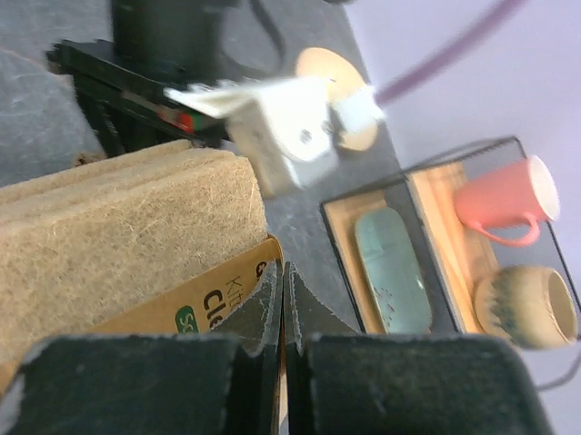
When the surface at (x=120, y=319) and the surface at (x=270, y=261) are compared by distance to the camera, the closer is the surface at (x=120, y=319).
The distance between the lens and the surface at (x=140, y=137) is 205 millimeters.
The surface at (x=204, y=180) is farther from the camera than the surface at (x=83, y=394) by 93 millimeters.
Along the camera's viewing axis, the surface at (x=482, y=172) is 522 millimeters out.
The depth at the surface at (x=389, y=227) is 615 millimeters.
The surface at (x=83, y=394) lies at a distance from the surface at (x=270, y=261) of about 110 millimeters.
